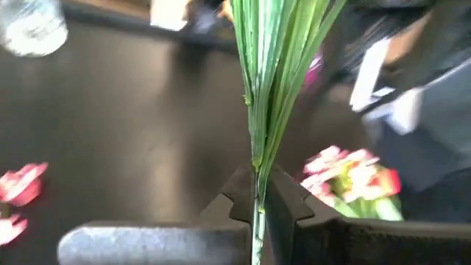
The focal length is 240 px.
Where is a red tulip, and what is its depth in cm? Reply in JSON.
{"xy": [20, 183], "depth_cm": 23.6}
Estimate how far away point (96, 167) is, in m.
0.276
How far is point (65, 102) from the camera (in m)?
0.295
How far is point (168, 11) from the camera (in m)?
0.412
